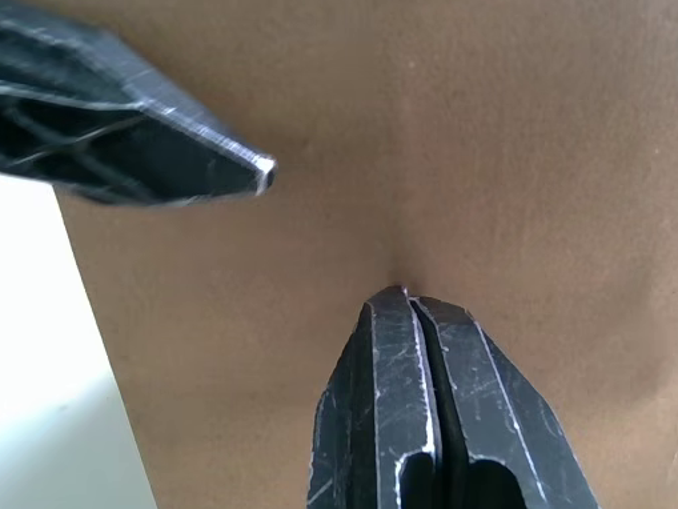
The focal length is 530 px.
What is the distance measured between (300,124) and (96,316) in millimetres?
55

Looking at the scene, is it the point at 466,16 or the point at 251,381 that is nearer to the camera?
the point at 466,16

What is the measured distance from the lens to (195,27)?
81mm

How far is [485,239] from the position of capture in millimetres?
97

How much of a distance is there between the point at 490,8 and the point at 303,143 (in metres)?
0.036

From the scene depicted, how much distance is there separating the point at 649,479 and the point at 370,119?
0.384 ft

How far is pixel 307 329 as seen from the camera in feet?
0.349

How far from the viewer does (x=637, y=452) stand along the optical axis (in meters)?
0.125

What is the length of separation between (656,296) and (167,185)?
0.095m

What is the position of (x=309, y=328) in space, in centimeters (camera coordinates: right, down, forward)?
(-0.6, 1.5, 10.6)

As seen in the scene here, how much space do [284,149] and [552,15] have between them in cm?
4.8

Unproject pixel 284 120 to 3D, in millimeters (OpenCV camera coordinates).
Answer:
(-9, -22, 88)

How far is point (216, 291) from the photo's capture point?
0.336 ft

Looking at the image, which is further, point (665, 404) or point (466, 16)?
point (665, 404)

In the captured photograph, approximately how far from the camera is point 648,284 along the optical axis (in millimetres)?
102

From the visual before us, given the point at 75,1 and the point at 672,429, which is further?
the point at 672,429

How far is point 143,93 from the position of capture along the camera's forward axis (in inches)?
2.96

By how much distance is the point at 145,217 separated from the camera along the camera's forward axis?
0.095 metres

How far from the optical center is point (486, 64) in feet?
0.273

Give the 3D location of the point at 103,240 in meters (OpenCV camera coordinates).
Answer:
(-0.042, -0.003, 0.097)
